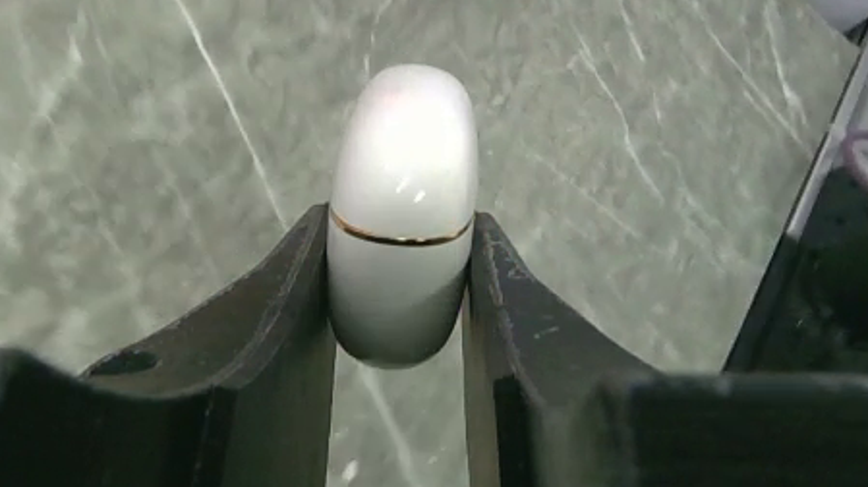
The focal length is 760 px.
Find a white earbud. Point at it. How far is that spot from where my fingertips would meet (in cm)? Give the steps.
Where the fingertips would meet: at (408, 226), depth ≈ 14.9 cm
White earbud: at (408, 161), depth ≈ 11.3 cm
Forward = object depth − fingertip depth = 11.3 − 14.9 = -3.6 cm
Right of the fingertips ≈ 0.2 cm
Down from the fingertips ≈ -1.4 cm
Distance = √(forward² + right² + down²) = √((-3.6)² + 0.2² + (-1.4)²) = 3.9 cm
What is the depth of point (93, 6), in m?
0.375
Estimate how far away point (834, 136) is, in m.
0.551
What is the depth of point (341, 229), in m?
0.116
